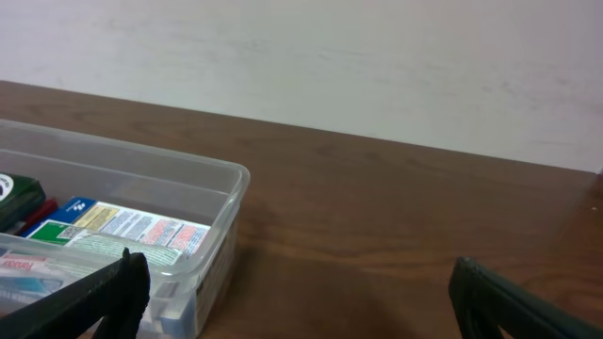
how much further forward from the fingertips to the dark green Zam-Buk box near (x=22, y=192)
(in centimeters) approximately 16 cm
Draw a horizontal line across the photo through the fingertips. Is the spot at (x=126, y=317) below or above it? below
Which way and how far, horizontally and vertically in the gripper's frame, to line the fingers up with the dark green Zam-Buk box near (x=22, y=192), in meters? left: 0.24 m and down: 0.06 m
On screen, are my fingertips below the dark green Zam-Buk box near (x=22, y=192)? yes
